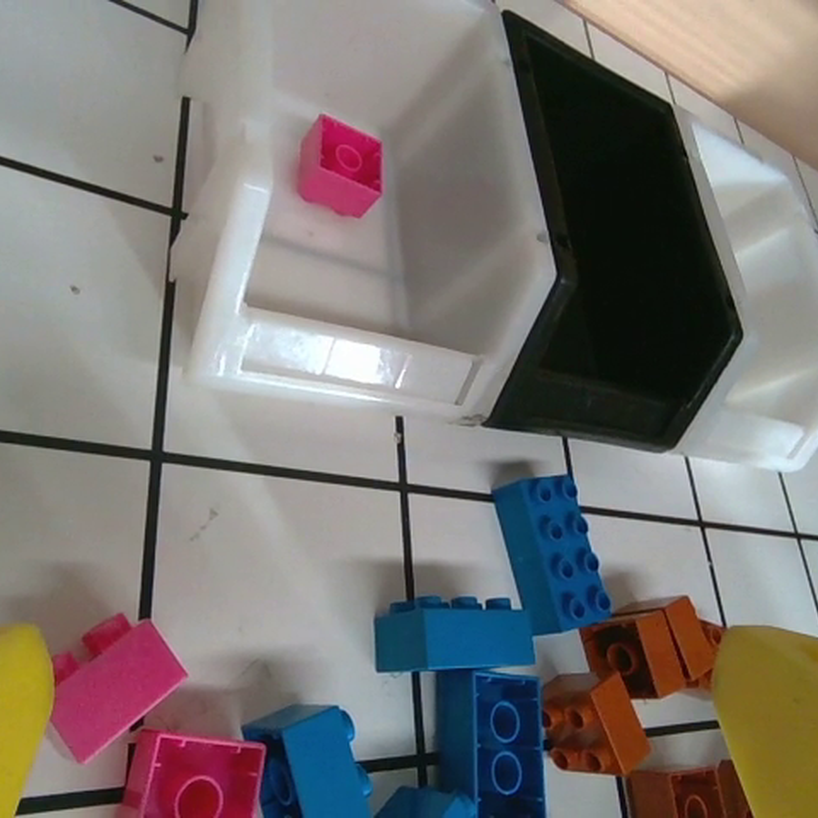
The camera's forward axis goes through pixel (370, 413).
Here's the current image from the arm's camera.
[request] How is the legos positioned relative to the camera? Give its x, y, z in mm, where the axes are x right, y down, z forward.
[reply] (28, 74, 225)
